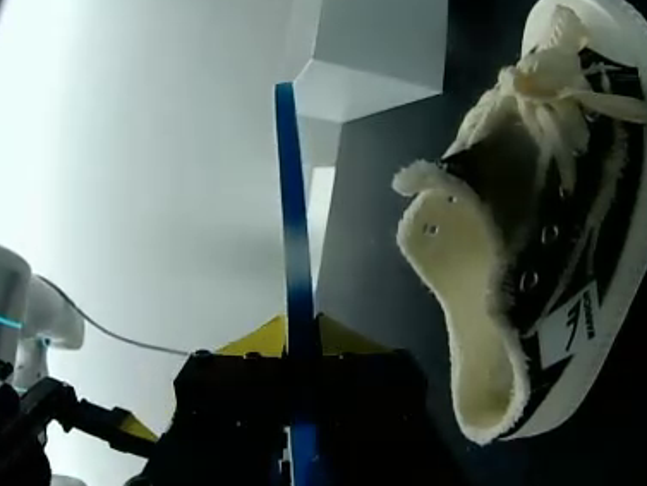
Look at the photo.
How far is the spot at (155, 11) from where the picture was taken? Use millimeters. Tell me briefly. Measured from the camera, the spot at (155, 11) is 1241 millimeters away.
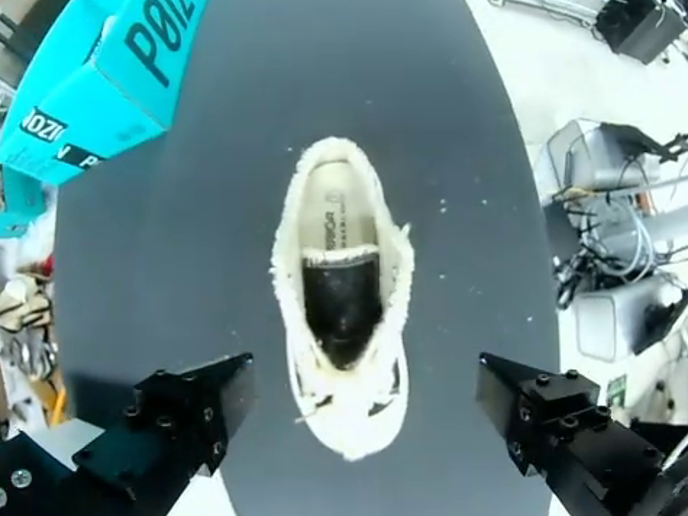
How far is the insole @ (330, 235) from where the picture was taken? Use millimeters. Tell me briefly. Measured from the camera, the insole @ (330, 235) is 251 millimeters away.
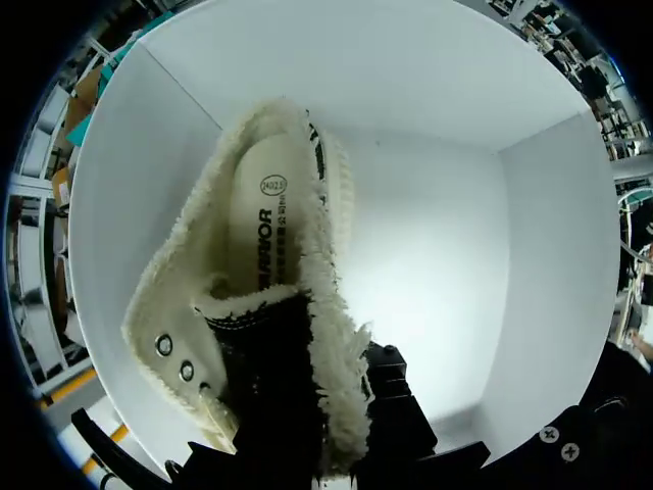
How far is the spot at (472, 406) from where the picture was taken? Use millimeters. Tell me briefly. Measured from the camera, the spot at (472, 406) is 185 millimeters away.
